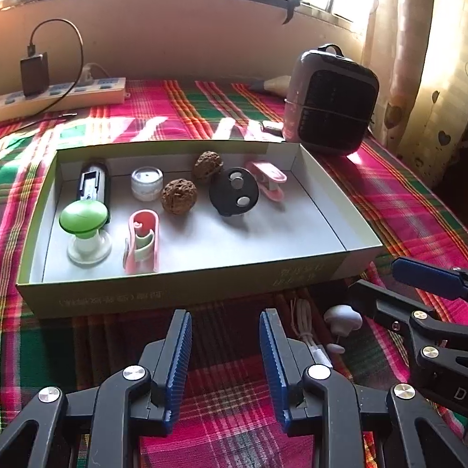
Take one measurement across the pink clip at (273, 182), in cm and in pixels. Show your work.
Physical span ≈ 4.1 cm
Edge pixels: (259, 161), (283, 197)
Apparent span = √((283 − 259)² + (197 − 161)²) = 43 px
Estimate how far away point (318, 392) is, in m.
0.071
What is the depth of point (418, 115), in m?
0.661
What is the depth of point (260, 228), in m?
0.231
